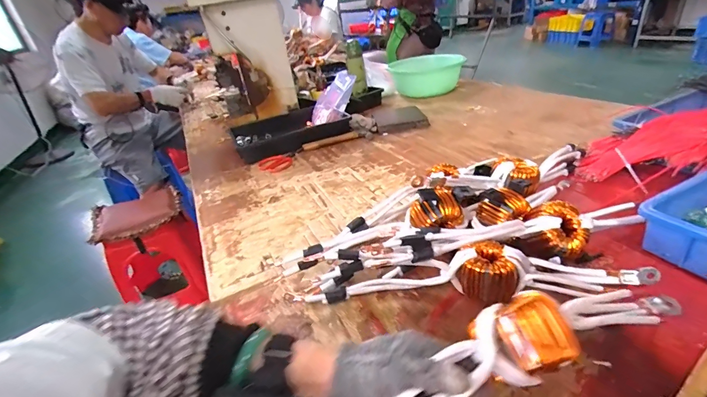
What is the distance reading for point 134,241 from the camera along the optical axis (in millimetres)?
1341

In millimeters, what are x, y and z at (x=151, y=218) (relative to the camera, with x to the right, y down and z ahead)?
(-799, 77, 1356)

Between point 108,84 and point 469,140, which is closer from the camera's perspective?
point 469,140

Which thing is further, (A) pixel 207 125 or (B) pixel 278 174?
(A) pixel 207 125

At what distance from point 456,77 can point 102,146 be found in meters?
1.707

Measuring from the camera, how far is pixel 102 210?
149.9 centimetres

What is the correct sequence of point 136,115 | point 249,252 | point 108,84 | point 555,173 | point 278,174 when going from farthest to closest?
1. point 136,115
2. point 108,84
3. point 278,174
4. point 555,173
5. point 249,252

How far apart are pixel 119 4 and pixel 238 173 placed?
84.0cm

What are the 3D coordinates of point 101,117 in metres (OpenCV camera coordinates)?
(-1.186, -0.383, 1.613)

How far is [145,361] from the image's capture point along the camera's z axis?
0.274m

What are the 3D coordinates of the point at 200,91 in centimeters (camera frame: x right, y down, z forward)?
(-90.3, -62.8, 201.7)

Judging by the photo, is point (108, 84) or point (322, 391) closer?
point (322, 391)

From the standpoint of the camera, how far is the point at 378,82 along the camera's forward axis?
4.837 feet

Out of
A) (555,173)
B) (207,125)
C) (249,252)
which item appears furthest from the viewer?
(207,125)

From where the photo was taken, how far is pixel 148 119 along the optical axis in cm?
184.0

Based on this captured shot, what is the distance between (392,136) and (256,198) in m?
0.450

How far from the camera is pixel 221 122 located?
145.0cm

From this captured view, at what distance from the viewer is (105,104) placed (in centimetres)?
158.2

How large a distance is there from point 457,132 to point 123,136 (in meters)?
1.635

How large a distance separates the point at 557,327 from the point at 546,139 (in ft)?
2.361

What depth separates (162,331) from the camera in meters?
0.283

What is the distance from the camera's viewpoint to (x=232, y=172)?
97.7 centimetres

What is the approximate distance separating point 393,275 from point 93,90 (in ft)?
6.069
